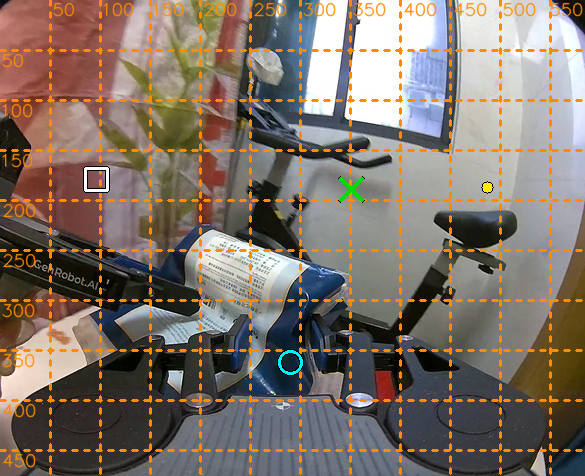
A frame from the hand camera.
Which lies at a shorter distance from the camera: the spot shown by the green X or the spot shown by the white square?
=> the spot shown by the white square
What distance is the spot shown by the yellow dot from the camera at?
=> 0.753 metres
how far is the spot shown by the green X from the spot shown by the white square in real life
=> 0.884 metres
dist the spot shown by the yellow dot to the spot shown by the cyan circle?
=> 1.020 metres
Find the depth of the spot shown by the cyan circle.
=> 0.130 metres
